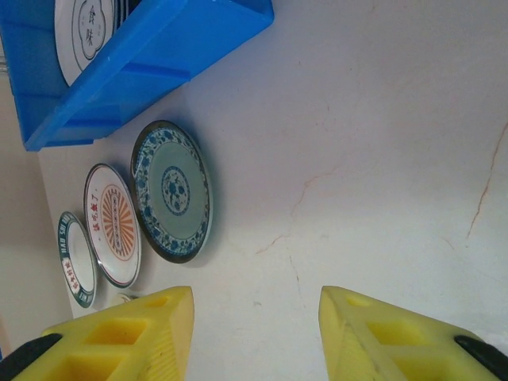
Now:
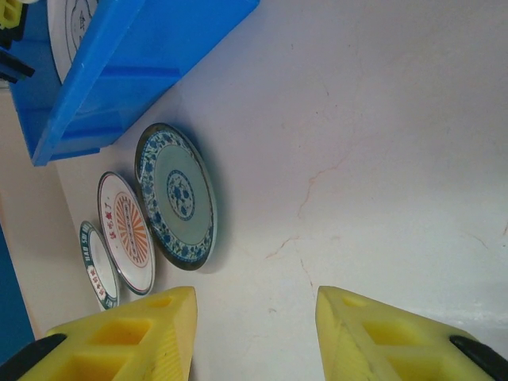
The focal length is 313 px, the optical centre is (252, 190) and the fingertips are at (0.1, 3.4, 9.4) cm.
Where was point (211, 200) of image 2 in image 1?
[208, 197]
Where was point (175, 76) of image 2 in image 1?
[185, 78]
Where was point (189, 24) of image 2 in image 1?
[209, 33]
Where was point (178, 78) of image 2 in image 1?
[186, 80]
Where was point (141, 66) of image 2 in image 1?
[157, 65]
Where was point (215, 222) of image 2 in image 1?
[210, 218]
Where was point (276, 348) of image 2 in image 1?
[259, 340]
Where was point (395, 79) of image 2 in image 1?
[389, 102]
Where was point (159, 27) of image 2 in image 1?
[183, 33]
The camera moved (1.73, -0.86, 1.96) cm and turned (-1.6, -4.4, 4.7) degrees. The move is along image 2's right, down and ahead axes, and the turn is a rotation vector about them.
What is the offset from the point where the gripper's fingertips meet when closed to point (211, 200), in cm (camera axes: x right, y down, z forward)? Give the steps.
Same point in image 1: (208, 197)
Lens distortion: small
Corrected for the turn = (208, 197) rotated by (1.6, 4.4, -4.7) degrees = (233, 191)
Shift in x = 233 - 211 = 22 px
Pixels from centre = 233 - 252 = -19 px
Depth = (focal length · move right - pixels from centre · move ahead) / shift = (313 · 1.73 - (-19) · 1.96) / 22 = (541.49 - (-37.24)) / 22 = 578.73 / 22 = 26.3 cm
Right of the camera = (x - centre x) · depth / focal length = (211 - 252) · 26.3 / 313 = -3.4 cm
Down from the camera = (y - centre y) · depth / focal length = (200 - 190) · 26.3 / 313 = 0.8 cm
Offset = (right, down, depth) - fingertips = (-3.4, 0.8, 26.3) - (0.1, 3.4, 9.4) = (-3.5, -2.6, 16.9) cm
Would closing now pinch that exact spot? no
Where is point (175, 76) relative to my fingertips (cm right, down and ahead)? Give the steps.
Same point in image 1: (185, 78)
Lens distortion: small
Corrected for the turn = (185, 78) rotated by (1.6, 4.4, -4.7) degrees = (200, 75)
Shift in x = 200 - 175 = 25 px
Pixels from centre = 200 - 252 = -52 px
Depth = (focal length · move right - pixels from centre · move ahead) / shift = (313 · 1.73 - (-52) · 1.96) / 25 = (541.49 - (-101.92)) / 25 = 643.41 / 25 = 25.7 cm
Right of the camera = (x - centre x) · depth / focal length = (175 - 252) · 25.7 / 313 = -6.3 cm
Down from the camera = (y - centre y) · depth / focal length = (76 - 190) · 25.7 / 313 = -9.4 cm
Offset = (right, down, depth) - fingertips = (-6.3, -9.4, 25.7) - (0.1, 3.4, 9.4) = (-6.4, -12.8, 16.3) cm
Would closing now pinch that exact spot? no
